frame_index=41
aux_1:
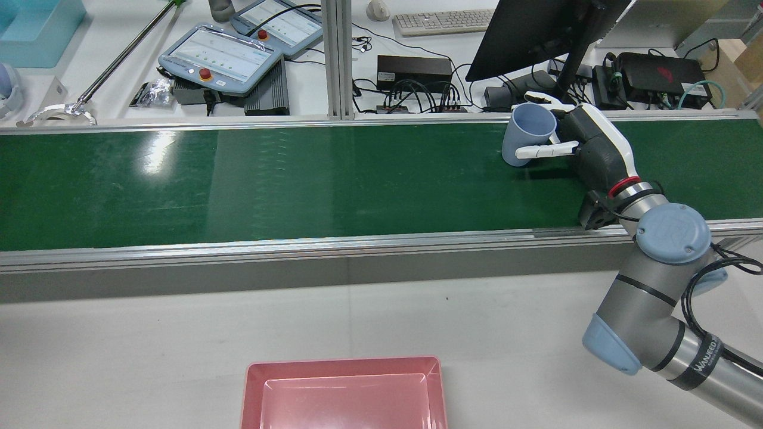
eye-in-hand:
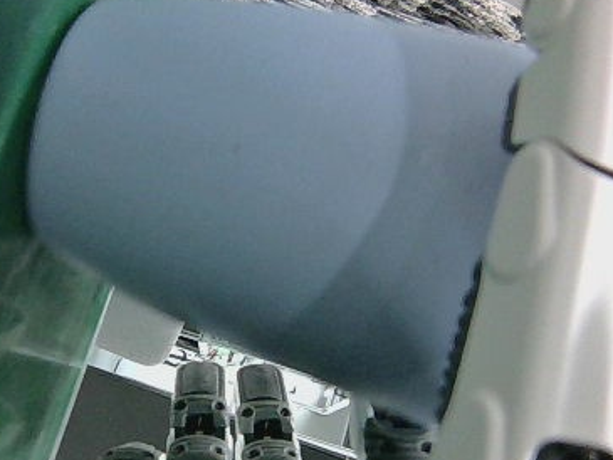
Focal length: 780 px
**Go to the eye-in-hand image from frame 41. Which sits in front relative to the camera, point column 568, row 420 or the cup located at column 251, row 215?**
Going with point column 568, row 420.

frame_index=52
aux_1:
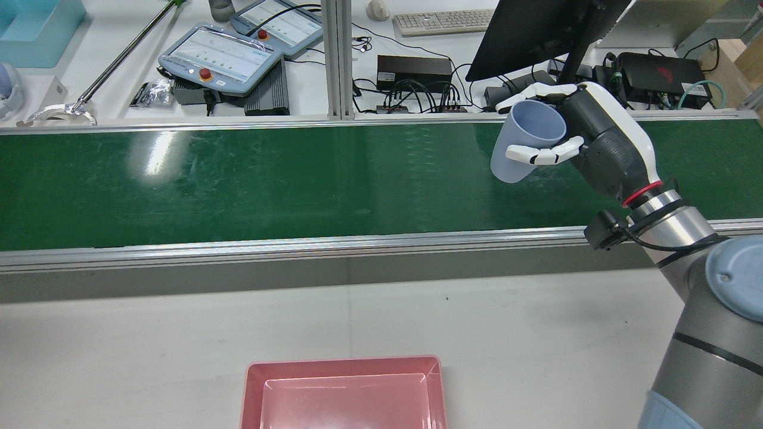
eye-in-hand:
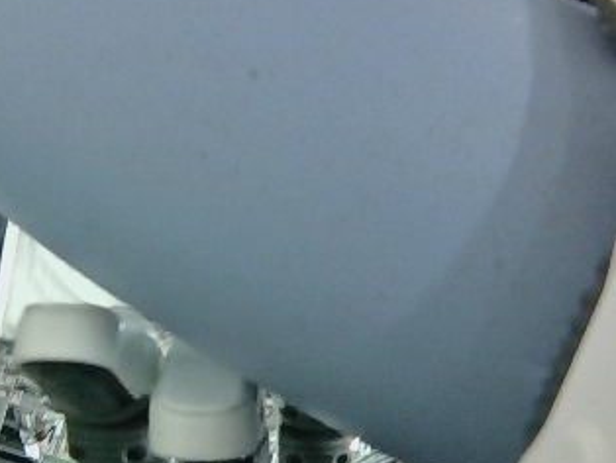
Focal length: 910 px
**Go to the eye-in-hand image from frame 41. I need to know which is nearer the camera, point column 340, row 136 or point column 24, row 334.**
Point column 340, row 136, by the look of it.

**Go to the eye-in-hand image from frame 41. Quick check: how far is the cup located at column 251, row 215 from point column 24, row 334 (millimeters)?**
Straight line: 68 mm.

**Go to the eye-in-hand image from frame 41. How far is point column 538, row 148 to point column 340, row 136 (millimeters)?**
I get 51 mm.

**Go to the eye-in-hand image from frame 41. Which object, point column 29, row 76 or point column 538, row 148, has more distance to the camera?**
The more distant is point column 29, row 76.

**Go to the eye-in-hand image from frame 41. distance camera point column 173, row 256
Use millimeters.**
Looks like 145 mm.

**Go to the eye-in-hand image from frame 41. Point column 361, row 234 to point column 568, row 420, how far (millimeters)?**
They're about 62 mm apart.

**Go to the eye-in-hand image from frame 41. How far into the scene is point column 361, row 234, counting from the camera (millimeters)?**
Depth: 136 mm.

